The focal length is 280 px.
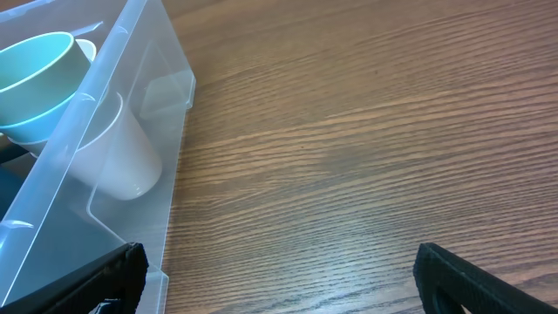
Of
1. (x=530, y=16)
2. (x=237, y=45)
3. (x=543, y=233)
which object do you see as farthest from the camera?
(x=237, y=45)

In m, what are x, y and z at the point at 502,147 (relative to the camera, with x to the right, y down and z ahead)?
(0.176, -0.006, 0.218)

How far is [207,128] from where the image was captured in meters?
0.317

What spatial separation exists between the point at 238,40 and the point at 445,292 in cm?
41.6

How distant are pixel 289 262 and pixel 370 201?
3.05 inches

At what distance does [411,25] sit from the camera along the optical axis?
0.340 m

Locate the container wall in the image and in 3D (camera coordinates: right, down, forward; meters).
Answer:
(97, 148), at (-0.106, -0.004, 0.167)

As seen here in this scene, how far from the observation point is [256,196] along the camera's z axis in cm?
24.6

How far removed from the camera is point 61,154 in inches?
5.43

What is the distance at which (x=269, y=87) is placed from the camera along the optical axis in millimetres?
334

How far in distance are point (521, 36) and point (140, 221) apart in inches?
15.68

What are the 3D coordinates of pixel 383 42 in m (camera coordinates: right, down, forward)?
(0.126, -0.135, 0.333)

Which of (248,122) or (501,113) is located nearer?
(501,113)

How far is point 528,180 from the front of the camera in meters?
0.198

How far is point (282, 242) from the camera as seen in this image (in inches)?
8.48

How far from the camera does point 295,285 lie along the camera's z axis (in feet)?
0.638

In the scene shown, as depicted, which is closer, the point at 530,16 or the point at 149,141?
the point at 149,141

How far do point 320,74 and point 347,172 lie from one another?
0.457 feet
